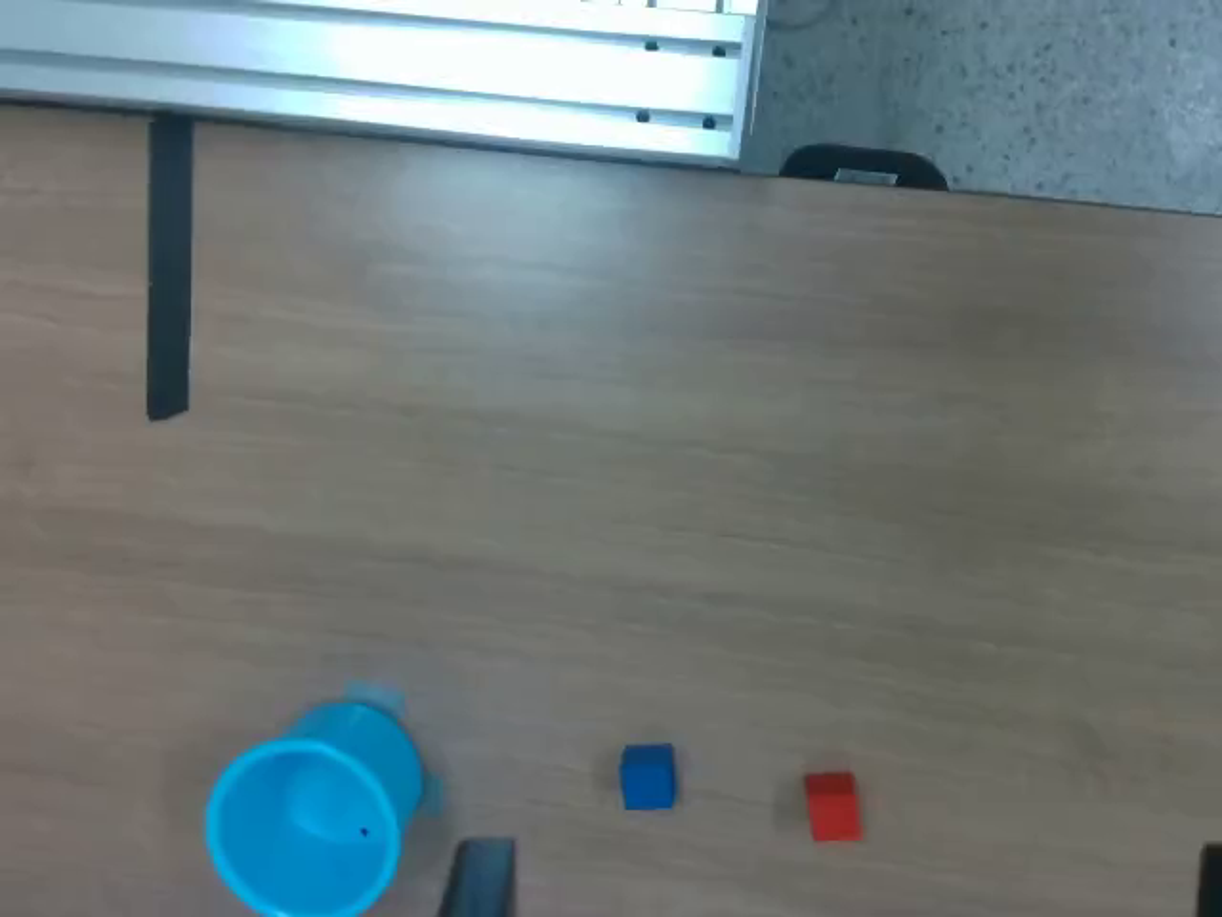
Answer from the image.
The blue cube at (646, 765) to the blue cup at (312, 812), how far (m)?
0.196 m
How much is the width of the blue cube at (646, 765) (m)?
0.028 m
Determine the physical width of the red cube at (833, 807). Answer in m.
0.025 m
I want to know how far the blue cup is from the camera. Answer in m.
0.659 m
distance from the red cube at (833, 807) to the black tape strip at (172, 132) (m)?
0.480 m
